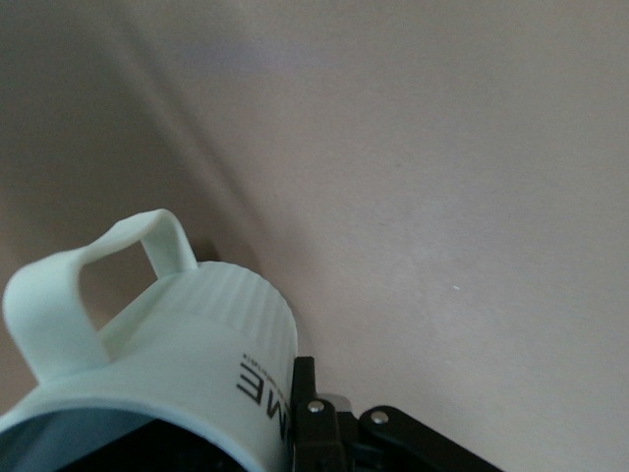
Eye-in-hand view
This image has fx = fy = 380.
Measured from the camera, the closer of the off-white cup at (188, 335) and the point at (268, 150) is the off-white cup at (188, 335).
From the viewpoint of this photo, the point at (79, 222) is 19 centimeters away.
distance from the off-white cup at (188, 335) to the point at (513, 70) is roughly 19 centimeters
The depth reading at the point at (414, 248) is 21 centimeters.
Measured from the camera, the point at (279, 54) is 18 centimeters away.
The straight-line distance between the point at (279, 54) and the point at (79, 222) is 13 centimeters.
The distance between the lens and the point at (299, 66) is 18 centimeters.
